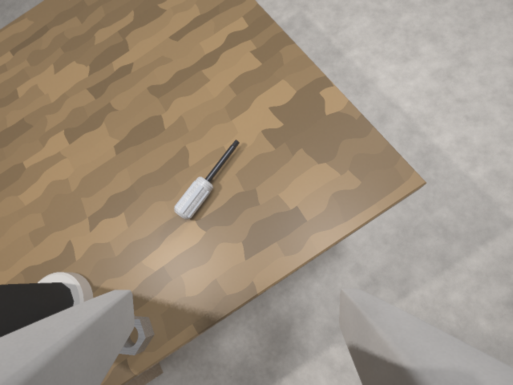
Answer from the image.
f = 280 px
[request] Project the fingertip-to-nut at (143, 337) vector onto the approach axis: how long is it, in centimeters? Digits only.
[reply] 19.3
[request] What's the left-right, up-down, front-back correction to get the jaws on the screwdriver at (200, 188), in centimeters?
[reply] 6.6 left, 1.7 up and 25.2 forward
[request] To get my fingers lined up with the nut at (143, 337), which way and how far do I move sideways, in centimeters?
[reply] 12.6 left
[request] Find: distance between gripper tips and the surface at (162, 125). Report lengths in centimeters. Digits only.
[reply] 38.1
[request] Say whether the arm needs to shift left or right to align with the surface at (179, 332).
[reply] left
